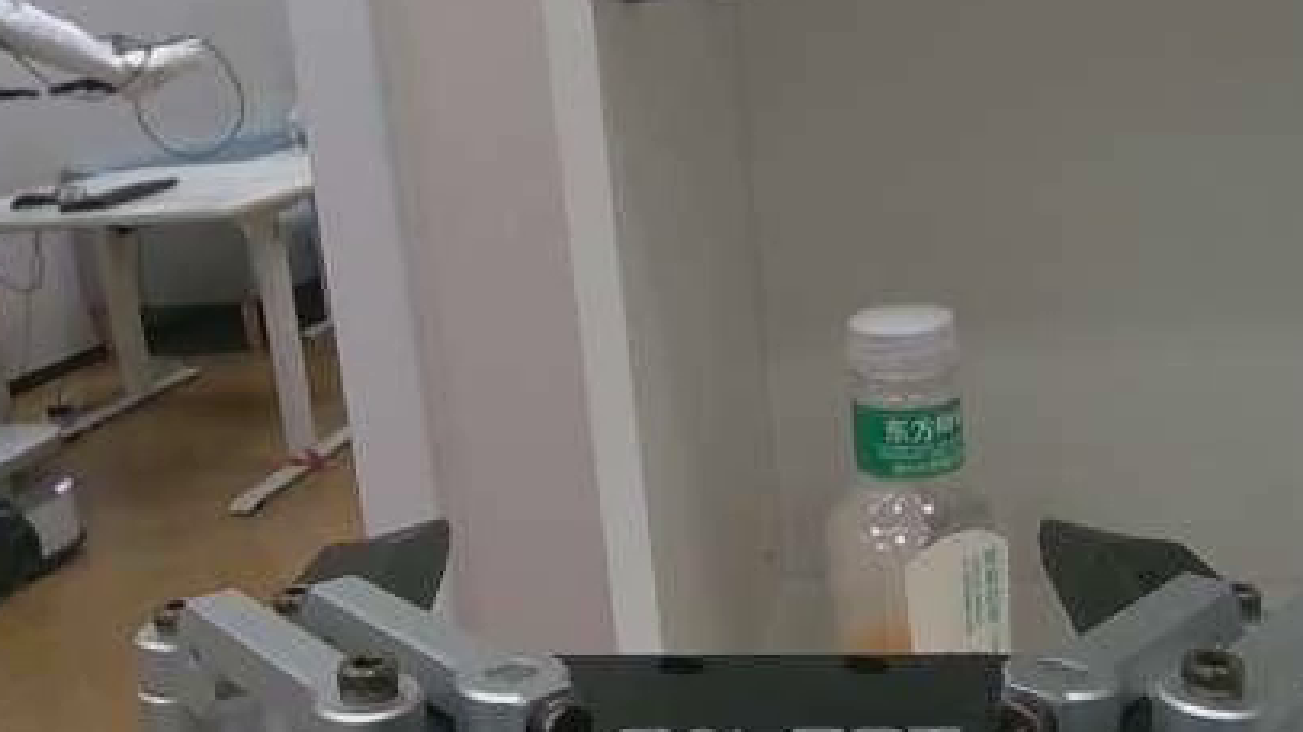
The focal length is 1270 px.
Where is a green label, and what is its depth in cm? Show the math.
Position in the image: (903, 444)
Edge pixels: (854, 442), (960, 439)
Apparent size = √((960 - 854)² + (442 - 439)²) = 106 px
Physical size ≈ 3.8 cm
Depth = focal length × physical size / apparent size = 1270 × 3.8 / 106 = 45.5 cm
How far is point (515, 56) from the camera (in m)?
0.70
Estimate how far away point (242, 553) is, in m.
2.74
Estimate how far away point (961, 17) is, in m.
0.64
